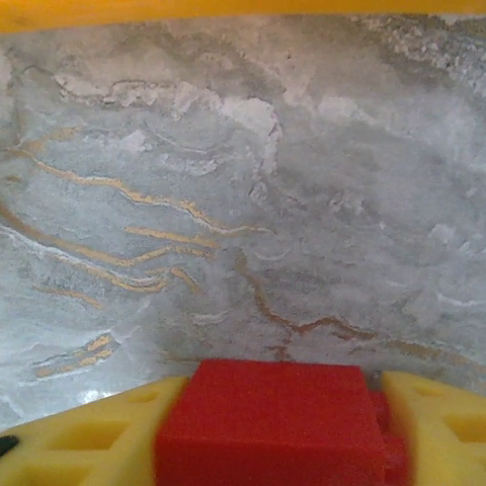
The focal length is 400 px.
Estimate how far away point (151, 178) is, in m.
0.092
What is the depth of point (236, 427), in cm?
7.1
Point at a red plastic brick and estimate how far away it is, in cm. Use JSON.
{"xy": [251, 422], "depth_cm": 7.2}
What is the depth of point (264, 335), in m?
0.095
